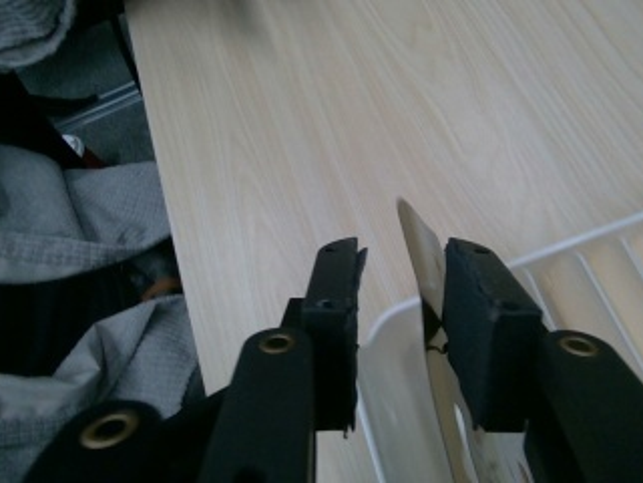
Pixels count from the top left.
Query: Which is farther away in this picture, point column 575, row 290 or point column 203, row 137? Reply in plain English.
Result: Out of point column 575, row 290 and point column 203, row 137, the one further from the camera is point column 203, row 137.
Query: Determine whether point column 41, row 318 is positioned at a distance of less than 40 inches from the camera. Reply YES or NO.
Result: YES
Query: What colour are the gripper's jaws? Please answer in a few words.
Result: Black
Query: Tell me how far into the scene the tray @ column 637, row 264 sits, measured from the camera. (Unit: inches) Reply in plain English.
Result: The tray @ column 637, row 264 appears at a camera distance of 9.5 inches.
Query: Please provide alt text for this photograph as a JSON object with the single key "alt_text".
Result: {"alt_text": "A two-jawed gripper above a table, with a thin, flat object between its jaws and a container beneath them."}
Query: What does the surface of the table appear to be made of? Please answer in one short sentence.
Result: It appears to be made of wood or a wood-effect laminate.
